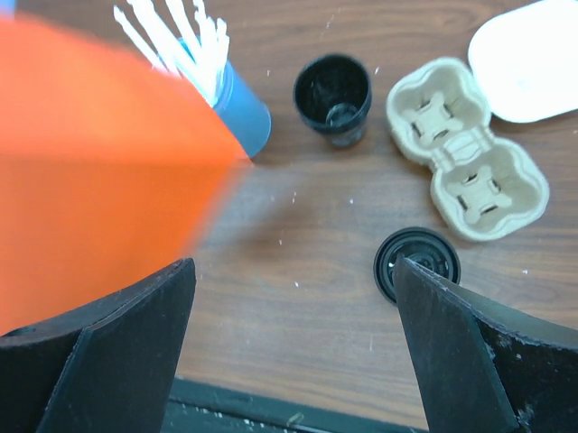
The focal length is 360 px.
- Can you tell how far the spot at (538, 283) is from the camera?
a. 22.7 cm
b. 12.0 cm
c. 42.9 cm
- c.
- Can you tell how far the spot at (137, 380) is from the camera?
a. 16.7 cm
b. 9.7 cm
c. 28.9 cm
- b.
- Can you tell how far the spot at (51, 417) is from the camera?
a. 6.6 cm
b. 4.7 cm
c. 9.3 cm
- a.
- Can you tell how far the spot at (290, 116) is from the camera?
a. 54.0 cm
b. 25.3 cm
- a.
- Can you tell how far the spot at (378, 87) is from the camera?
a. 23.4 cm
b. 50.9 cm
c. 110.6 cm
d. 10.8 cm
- b.
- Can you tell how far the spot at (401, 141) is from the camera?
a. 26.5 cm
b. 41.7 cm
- b.
